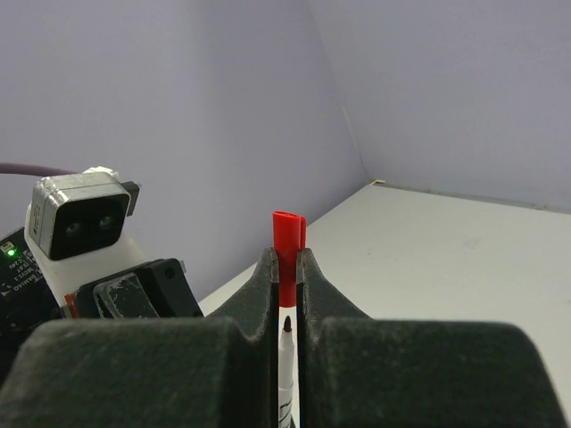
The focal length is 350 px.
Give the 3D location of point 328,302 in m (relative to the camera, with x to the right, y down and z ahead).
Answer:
(0.009, 0.021, 0.088)

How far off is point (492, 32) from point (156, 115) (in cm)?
58.8

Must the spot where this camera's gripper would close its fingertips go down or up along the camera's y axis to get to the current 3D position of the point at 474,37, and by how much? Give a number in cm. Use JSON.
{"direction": "up", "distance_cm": 30.1}

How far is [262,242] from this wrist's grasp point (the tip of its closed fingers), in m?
0.69

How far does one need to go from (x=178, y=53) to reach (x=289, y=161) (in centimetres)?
32.3

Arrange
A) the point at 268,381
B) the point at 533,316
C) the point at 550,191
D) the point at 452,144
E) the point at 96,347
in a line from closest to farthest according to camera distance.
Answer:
the point at 96,347 < the point at 268,381 < the point at 533,316 < the point at 550,191 < the point at 452,144

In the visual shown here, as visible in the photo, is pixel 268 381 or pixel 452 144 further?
pixel 452 144

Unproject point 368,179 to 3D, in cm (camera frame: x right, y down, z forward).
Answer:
(21.1, -10.6, 95.4)

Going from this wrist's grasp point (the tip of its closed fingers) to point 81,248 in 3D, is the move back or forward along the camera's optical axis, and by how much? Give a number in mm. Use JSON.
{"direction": "forward", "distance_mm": 42}

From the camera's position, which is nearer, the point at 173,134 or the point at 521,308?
the point at 521,308

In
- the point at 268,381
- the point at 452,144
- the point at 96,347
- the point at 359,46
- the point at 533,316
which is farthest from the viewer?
the point at 359,46

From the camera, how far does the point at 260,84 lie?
75.9cm

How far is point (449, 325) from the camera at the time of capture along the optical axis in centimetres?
3.4

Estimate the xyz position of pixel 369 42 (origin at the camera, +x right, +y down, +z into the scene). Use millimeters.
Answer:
(159, -358, 705)

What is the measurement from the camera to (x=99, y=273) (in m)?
0.20

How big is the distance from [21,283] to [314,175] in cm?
70.7

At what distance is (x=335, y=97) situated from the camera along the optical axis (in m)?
0.86

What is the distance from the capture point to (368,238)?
0.70 m

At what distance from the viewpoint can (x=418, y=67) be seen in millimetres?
649

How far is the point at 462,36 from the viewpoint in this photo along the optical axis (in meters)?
0.56

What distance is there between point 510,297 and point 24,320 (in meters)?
0.51

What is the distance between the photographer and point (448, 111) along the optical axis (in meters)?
0.65

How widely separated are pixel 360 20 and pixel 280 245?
0.70 metres

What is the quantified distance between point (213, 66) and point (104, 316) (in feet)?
2.09

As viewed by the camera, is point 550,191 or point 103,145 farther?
point 103,145

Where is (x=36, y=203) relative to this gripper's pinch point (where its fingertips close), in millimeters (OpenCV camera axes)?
(-129, -23, 26)

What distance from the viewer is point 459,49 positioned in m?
0.57
